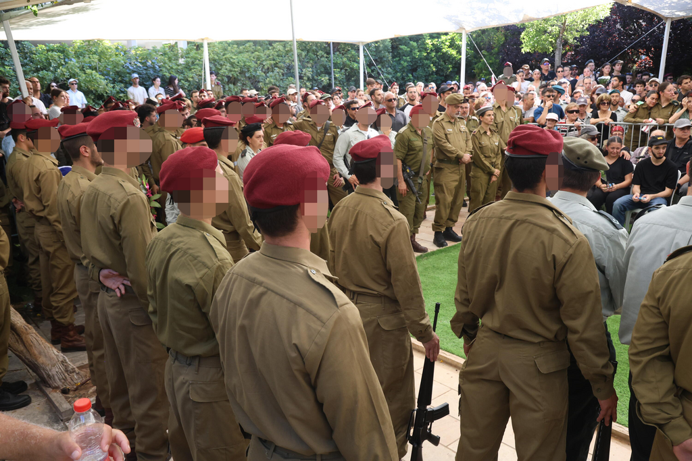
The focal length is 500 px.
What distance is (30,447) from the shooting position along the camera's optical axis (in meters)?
1.44

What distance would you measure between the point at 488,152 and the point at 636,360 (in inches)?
244

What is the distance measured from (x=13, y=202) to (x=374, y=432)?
560 centimetres

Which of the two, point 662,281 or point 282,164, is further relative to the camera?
point 662,281

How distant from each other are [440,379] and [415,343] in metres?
0.58

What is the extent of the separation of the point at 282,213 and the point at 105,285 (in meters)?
1.99

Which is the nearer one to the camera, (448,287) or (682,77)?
(448,287)

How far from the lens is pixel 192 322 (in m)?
2.20

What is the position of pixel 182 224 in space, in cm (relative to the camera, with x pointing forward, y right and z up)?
(231, -75, 3)

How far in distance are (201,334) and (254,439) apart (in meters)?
0.73

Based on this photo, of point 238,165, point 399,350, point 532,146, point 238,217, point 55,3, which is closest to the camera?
point 532,146

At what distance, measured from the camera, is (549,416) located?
228cm

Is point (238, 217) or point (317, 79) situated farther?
point (317, 79)

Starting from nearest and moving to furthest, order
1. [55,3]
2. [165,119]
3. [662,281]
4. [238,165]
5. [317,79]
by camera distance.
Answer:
1. [662,281]
2. [238,165]
3. [165,119]
4. [55,3]
5. [317,79]

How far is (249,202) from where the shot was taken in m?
1.53

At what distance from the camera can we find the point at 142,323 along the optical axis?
9.77 feet

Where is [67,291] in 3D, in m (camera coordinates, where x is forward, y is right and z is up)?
(4.92, -2.73, -0.60)

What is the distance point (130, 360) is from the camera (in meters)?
2.96

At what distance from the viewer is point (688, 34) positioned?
18.6 metres

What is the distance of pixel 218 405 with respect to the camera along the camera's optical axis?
221 centimetres

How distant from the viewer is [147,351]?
116 inches

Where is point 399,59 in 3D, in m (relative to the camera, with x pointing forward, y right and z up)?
(32.38, 3.46, 11.05)

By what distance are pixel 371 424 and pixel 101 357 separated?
8.95 feet
